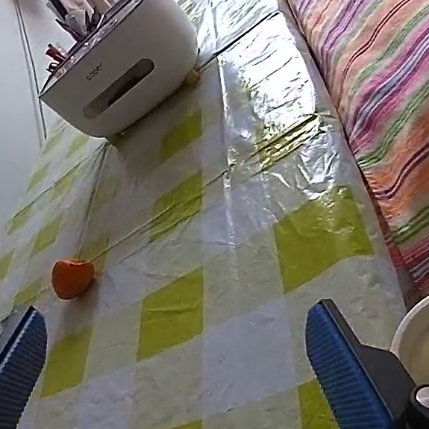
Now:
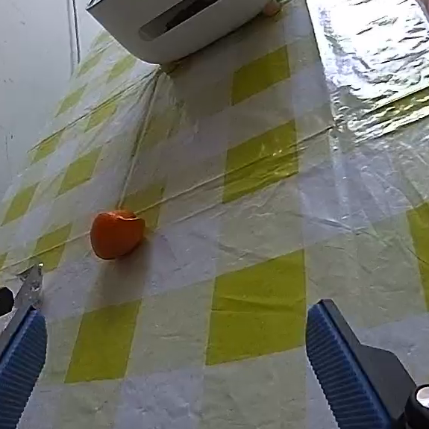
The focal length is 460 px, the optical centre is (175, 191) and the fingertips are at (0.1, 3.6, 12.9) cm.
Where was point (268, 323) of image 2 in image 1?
[178, 322]
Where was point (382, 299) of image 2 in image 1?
[253, 291]
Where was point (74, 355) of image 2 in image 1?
[46, 376]
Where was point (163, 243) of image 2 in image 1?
[107, 280]
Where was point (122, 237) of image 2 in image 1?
[75, 279]
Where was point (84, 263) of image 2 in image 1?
[52, 307]
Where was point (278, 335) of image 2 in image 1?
[185, 330]
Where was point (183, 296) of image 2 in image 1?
[121, 316]
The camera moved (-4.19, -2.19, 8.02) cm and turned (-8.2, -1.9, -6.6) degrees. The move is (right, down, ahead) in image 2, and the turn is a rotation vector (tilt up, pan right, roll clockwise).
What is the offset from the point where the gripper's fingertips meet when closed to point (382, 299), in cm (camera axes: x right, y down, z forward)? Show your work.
Match in image 1: (253, 291)
Lens distortion: too large to triangulate
Estimated depth ≈ 18.2 cm
Right of the camera ≈ 9.0 cm
Down from the camera ≈ 4.7 cm
Offset = (right, down, depth) − fingertips = (9.0, 4.7, 18.2) − (0.1, 3.6, 12.9) = (8.9, 1.1, 5.3) cm
Would the fingertips close on that exact spot? no
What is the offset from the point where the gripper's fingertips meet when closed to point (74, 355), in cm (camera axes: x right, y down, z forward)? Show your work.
Match in image 1: (46, 376)
Lens distortion: too large to triangulate
Estimated depth ≈ 29.4 cm
Right of the camera ≈ -6.9 cm
Down from the camera ≈ 11.2 cm
Offset = (right, down, depth) − fingertips = (-6.9, 11.2, 29.4) − (0.1, 3.6, 12.9) = (-7.0, 7.6, 16.5) cm
Would the fingertips close on that exact spot? no
